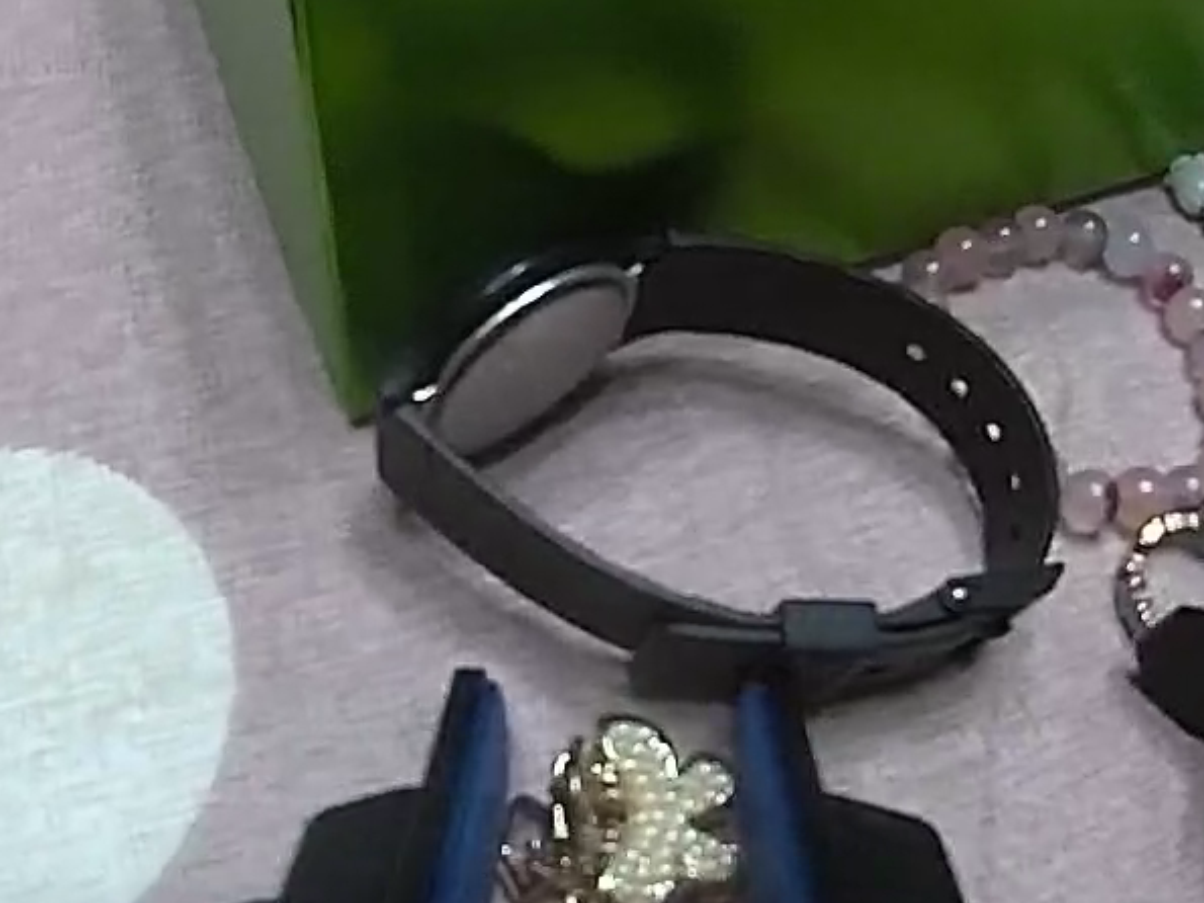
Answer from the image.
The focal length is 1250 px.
A string stretched from the black watch near (541, 326) to the green box near (856, 35) would measure 2in.
The green box sits 5in from the camera.
The black watch sits 5in from the camera.
